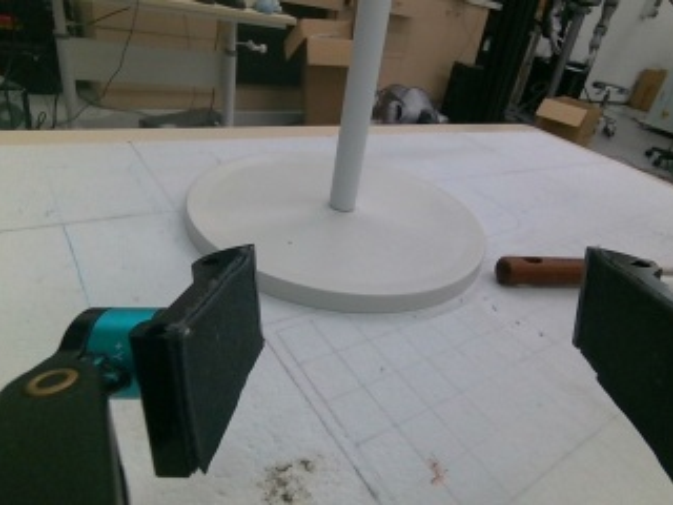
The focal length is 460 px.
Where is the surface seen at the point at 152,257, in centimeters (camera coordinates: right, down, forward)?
(-10.3, 0.3, 26.6)

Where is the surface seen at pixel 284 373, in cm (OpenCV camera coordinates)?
(-2.2, 5.4, 20.6)

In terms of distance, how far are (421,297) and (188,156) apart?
24.9 cm

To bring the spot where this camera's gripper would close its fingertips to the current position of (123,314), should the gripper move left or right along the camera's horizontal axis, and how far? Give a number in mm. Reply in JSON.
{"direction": "left", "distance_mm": 56}

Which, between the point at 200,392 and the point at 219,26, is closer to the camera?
the point at 200,392

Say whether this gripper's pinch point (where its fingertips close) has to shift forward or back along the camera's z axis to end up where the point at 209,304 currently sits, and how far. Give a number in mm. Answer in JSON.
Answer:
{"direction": "back", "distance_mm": 34}

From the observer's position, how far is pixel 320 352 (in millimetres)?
220

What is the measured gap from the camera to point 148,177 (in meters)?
0.354

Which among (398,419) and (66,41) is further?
(66,41)

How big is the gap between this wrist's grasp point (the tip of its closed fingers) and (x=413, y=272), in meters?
0.161

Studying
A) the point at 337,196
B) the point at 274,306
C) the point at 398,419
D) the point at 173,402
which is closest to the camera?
the point at 173,402

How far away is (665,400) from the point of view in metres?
0.070

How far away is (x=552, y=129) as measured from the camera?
2.747m

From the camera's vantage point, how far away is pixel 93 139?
39.8 cm

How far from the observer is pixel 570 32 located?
10.330ft

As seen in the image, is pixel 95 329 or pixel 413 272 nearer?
pixel 95 329

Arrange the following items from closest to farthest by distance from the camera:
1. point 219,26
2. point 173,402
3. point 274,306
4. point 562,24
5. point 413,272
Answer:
point 173,402 < point 274,306 < point 413,272 < point 219,26 < point 562,24

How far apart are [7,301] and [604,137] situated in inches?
166.53

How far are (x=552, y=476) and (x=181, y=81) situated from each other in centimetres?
205.3

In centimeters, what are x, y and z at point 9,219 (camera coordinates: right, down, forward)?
(-18.8, -1.9, 27.9)

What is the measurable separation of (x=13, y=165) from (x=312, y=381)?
0.281 metres

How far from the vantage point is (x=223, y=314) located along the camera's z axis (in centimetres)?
8.3

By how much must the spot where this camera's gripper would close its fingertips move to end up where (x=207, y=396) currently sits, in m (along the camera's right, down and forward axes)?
(-0.040, 0.016, -0.037)

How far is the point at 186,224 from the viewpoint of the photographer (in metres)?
0.301

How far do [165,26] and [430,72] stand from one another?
5.768 ft

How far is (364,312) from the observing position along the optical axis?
25.0 cm

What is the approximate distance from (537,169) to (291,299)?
0.409 metres
